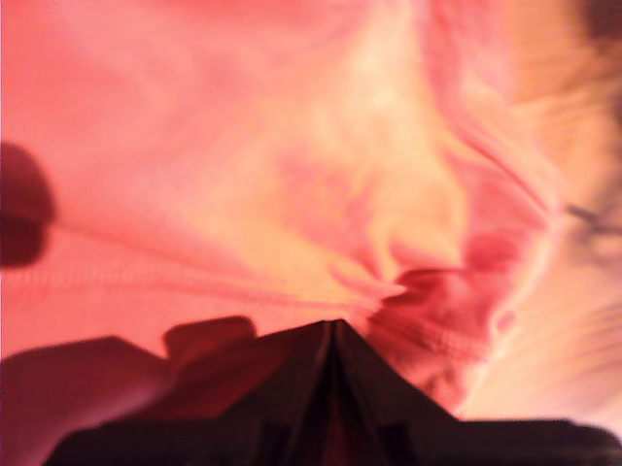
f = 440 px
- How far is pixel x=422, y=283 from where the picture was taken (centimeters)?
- 15.5 centimeters.
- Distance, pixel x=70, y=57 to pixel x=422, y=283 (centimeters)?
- 12.4 centimeters.
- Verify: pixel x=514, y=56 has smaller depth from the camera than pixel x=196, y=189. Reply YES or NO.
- NO.
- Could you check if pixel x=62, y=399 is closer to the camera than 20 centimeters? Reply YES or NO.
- YES.
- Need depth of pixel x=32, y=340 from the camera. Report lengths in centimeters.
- 11.2 centimeters.
